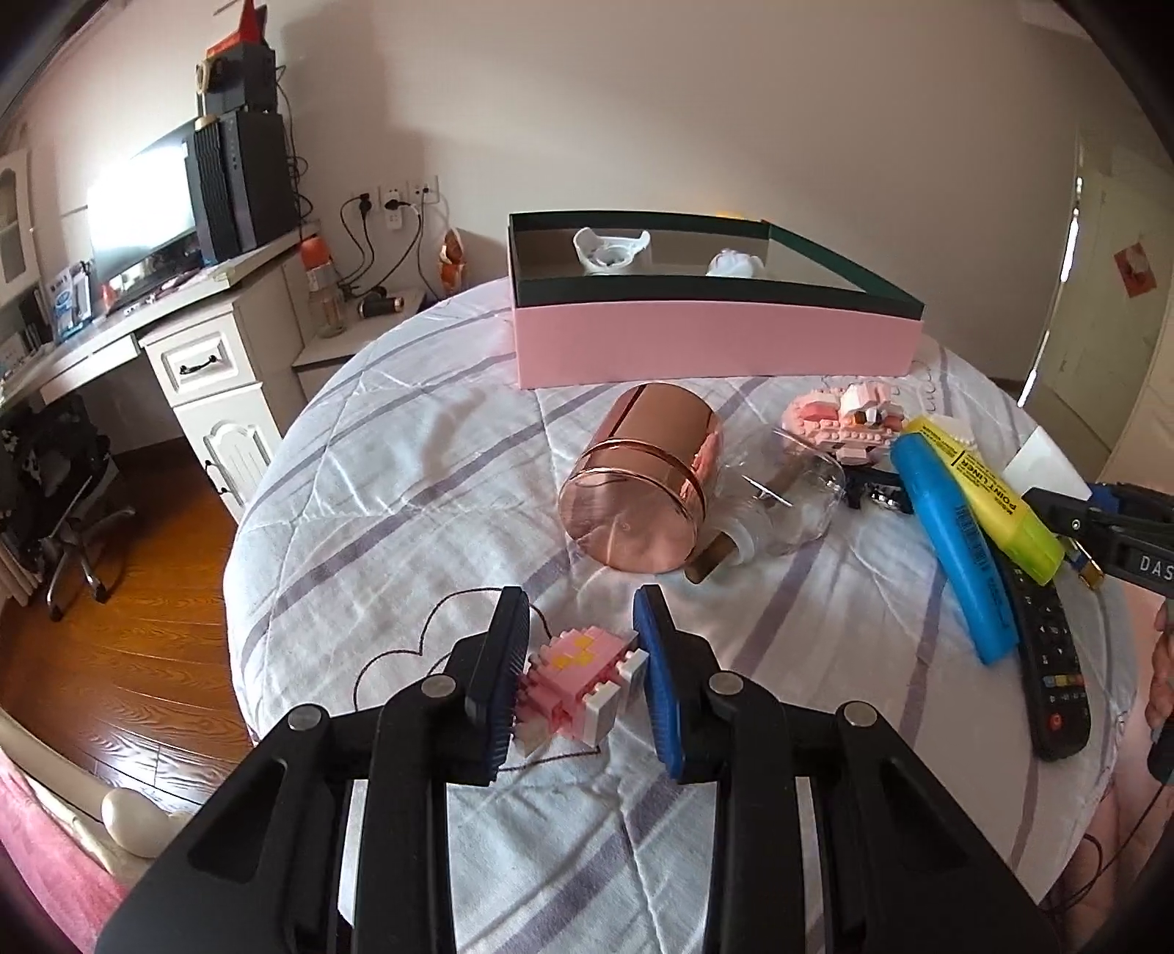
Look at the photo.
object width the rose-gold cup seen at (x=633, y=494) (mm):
40
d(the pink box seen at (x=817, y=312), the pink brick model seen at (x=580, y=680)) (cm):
24.1
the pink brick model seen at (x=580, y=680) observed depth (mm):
86
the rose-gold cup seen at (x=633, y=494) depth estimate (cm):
12.8
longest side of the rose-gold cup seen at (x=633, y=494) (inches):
2.6
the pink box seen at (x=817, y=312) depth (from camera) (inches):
8.8
